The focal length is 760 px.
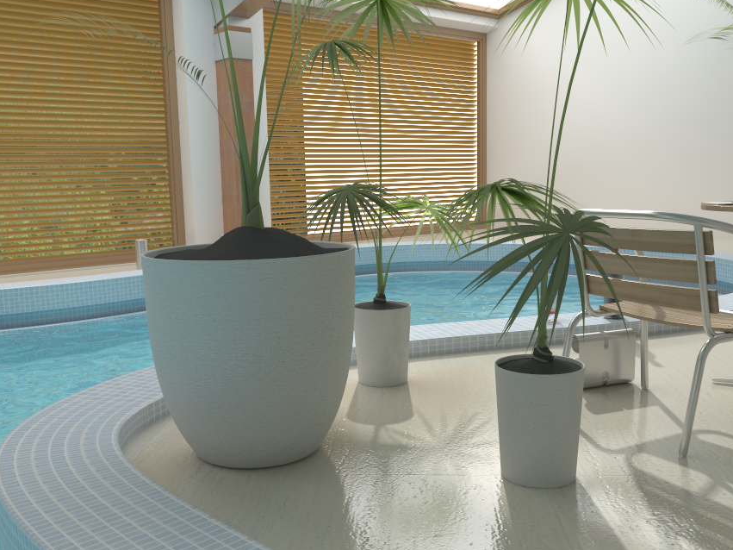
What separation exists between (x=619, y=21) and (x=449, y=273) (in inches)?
171

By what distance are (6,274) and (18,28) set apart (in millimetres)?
2468

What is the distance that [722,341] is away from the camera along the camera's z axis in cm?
235

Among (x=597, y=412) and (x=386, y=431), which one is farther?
(x=597, y=412)

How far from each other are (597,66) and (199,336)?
9686 millimetres

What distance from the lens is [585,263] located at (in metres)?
2.75

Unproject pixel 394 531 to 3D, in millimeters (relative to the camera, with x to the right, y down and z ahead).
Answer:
(67, 627, 1858)

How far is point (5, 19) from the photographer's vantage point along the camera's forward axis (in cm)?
751

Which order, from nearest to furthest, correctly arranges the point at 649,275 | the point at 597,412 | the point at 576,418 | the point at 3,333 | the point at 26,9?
1. the point at 576,418
2. the point at 649,275
3. the point at 597,412
4. the point at 3,333
5. the point at 26,9

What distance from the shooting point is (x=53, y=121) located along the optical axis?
7871mm

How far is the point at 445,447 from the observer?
2432mm

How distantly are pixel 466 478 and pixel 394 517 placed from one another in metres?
0.33

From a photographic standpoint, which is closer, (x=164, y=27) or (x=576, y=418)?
(x=576, y=418)

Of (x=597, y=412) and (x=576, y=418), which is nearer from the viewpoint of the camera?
(x=576, y=418)

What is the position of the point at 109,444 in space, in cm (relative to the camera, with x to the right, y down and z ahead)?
(-78, 51, 228)

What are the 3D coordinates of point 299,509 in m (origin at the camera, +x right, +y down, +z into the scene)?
(-0.18, 0.62, 1.99)

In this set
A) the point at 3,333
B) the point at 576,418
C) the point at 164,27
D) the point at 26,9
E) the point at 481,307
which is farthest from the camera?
the point at 164,27

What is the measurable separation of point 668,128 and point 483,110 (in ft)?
9.83

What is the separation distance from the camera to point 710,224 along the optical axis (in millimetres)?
2275

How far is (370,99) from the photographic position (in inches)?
424

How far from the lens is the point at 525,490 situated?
209 centimetres

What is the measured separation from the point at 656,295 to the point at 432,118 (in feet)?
31.1

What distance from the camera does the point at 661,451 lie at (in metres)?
2.37
